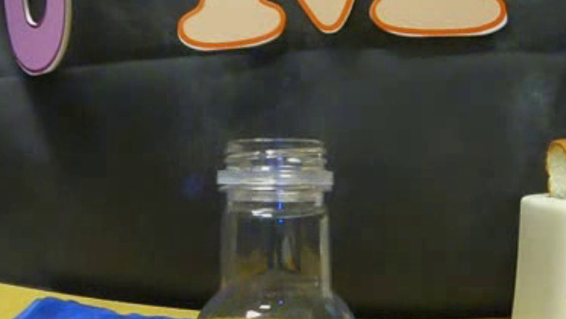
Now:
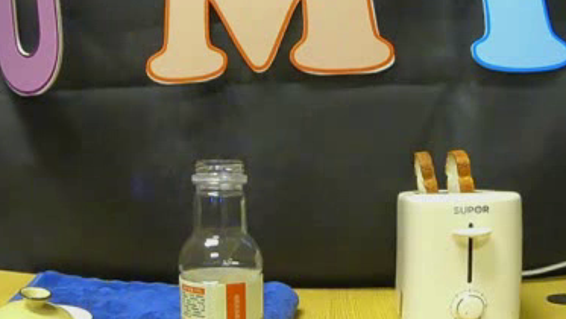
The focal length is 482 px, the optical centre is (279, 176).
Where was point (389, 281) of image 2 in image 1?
[501, 312]
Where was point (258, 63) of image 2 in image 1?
[328, 21]
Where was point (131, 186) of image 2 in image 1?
[163, 186]
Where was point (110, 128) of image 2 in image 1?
[136, 112]
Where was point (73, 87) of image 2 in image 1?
[90, 61]
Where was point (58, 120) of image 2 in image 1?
[75, 104]
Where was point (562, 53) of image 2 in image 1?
out of view
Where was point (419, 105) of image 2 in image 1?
[542, 78]
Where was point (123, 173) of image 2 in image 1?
[153, 170]
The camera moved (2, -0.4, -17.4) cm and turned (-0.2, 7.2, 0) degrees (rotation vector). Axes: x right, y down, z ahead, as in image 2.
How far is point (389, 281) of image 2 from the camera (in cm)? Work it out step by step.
Match in image 1: (501, 312)
Lens distortion: too large to triangulate
Depth by eye ~ 69.1 cm
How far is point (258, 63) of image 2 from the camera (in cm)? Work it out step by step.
Match in image 1: (328, 21)
Lens distortion: too large to triangulate
Depth by eye ~ 64.5 cm
